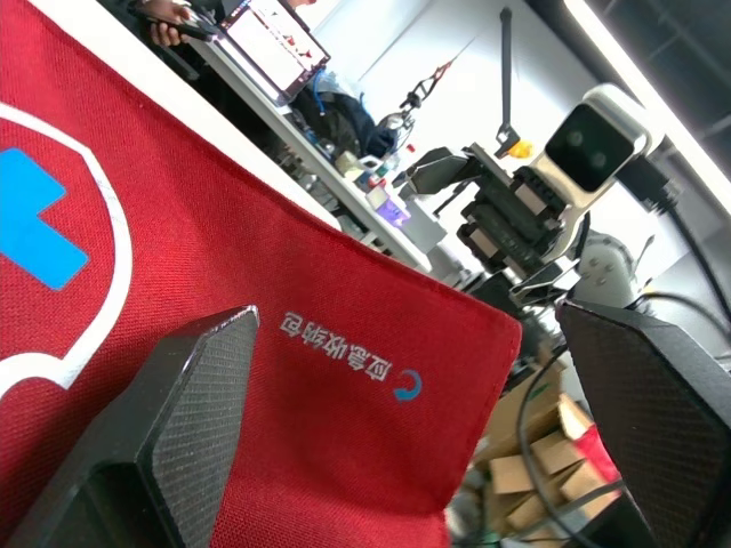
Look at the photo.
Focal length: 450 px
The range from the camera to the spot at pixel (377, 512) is 11 cm.
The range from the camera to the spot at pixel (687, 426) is 6 cm.
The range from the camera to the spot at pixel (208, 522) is 7 cm.
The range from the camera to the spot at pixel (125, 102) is 12 cm.
